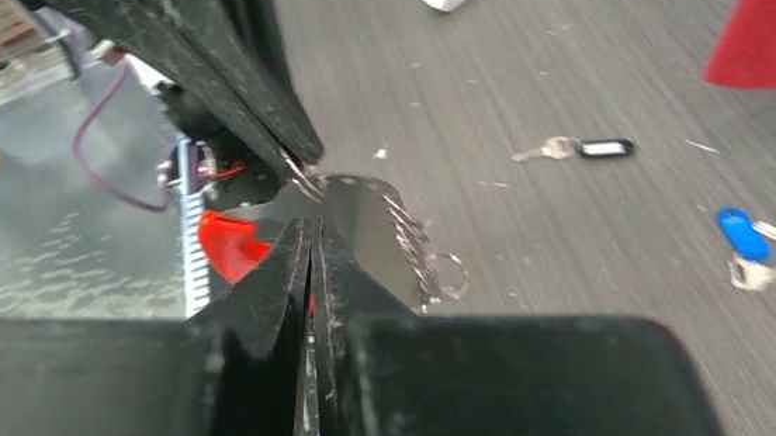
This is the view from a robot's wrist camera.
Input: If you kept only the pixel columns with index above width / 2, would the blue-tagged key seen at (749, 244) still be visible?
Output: yes
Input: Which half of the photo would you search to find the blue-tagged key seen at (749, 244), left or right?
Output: right
